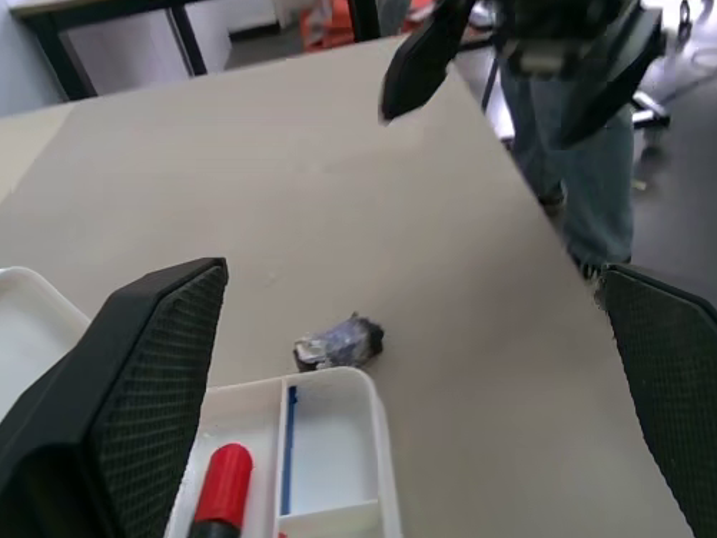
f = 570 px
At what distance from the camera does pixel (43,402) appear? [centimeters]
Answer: Pixel (43,402) sits about 6.2 cm away.
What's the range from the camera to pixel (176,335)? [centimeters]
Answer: That's 8.1 cm.
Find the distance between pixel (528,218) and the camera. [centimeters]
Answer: Close to 32.0 cm.
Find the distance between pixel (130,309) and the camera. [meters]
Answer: It's about 0.075 m away.
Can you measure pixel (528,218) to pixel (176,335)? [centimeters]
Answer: Looks like 27.2 cm.
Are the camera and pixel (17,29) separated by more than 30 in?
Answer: Yep.
